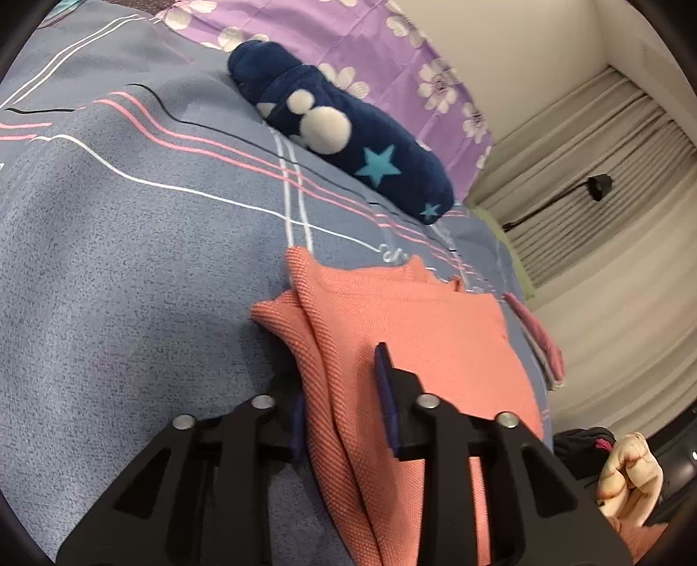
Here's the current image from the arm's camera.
What's the range from the camera to the spot at pixel (382, 438)? [centimeters]
9.6 centimetres

When you look at this picture and think about how far things are from the camera, which would you say is nearer, the spot at pixel (563, 296) or the spot at pixel (160, 210)?
The spot at pixel (160, 210)

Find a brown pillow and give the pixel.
No brown pillow in view, so I can't say.

What distance separates the purple flowered pillow at pixel (392, 57) from the camera? [centimeters]
65.7 centimetres

